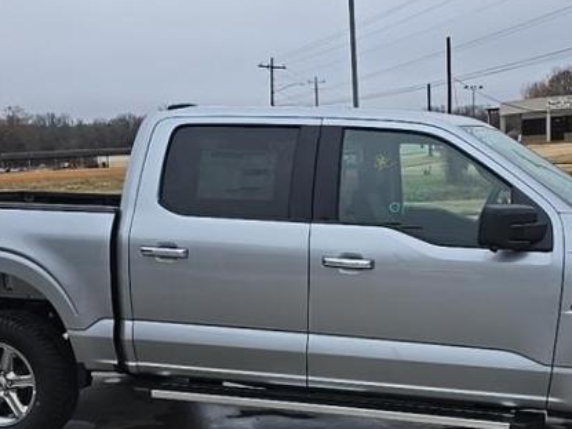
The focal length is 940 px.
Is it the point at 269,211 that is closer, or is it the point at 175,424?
the point at 269,211

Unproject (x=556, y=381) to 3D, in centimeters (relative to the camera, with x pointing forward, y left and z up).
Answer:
(462, -136, -84)

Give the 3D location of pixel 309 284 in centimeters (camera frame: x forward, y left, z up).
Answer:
(499, -13, -38)

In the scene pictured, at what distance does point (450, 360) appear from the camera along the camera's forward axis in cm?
476

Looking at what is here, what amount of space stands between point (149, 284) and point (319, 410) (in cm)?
120

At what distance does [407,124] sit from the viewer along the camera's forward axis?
5122 millimetres

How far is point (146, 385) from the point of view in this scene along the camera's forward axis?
549 cm

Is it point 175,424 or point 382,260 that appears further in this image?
point 175,424

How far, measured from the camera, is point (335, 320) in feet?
16.3

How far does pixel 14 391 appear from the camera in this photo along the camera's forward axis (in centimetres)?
568

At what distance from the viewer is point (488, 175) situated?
15.9 feet

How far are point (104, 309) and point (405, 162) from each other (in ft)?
6.30

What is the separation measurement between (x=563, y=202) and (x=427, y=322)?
37.0 inches

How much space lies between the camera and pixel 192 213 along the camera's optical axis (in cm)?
532

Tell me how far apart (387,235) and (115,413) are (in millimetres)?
2747

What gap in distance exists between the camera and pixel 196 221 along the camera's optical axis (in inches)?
208

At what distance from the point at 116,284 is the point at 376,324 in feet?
5.05

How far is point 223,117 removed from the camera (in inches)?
216

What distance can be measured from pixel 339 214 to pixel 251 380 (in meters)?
1.05

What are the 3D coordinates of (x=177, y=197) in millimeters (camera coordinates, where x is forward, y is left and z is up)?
(5391, 615, 89)

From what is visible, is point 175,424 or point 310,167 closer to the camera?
point 310,167
